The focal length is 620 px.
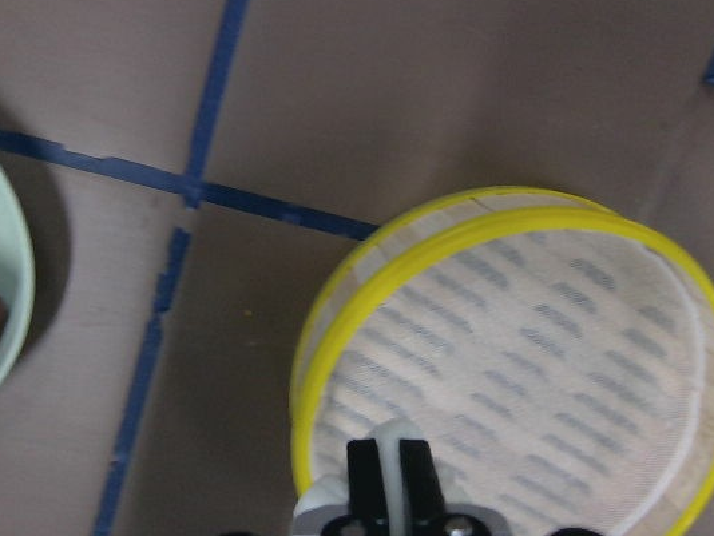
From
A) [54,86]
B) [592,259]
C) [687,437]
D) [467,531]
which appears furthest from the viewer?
[687,437]

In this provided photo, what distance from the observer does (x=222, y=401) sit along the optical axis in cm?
34.1

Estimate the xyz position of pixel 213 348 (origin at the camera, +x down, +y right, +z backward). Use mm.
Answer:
(43, -77, -332)

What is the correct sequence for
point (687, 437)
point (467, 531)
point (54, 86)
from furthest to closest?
point (687, 437)
point (54, 86)
point (467, 531)

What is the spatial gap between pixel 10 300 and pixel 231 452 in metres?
0.14

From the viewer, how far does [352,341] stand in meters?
0.31

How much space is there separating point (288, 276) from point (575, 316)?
151mm

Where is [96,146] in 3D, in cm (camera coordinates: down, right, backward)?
(-5.9, -12.6, -29.7)

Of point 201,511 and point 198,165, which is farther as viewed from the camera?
point 201,511

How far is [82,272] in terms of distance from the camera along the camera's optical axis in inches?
12.24

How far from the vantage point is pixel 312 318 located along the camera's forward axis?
315mm

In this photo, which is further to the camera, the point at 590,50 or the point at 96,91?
the point at 590,50

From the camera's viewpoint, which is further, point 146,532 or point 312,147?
point 146,532

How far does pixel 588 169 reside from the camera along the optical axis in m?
0.33

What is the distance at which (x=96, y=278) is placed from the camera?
31.3 cm

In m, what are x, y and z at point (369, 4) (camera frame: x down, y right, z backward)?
(-0.127, 0.006, -0.298)

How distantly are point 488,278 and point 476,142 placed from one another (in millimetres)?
71

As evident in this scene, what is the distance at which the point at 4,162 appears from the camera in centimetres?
29.2

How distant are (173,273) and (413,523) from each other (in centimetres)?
22.7

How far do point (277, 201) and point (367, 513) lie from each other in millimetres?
215

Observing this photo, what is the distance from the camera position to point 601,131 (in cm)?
33.0

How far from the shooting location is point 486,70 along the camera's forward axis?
0.31 metres

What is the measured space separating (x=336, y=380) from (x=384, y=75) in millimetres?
154
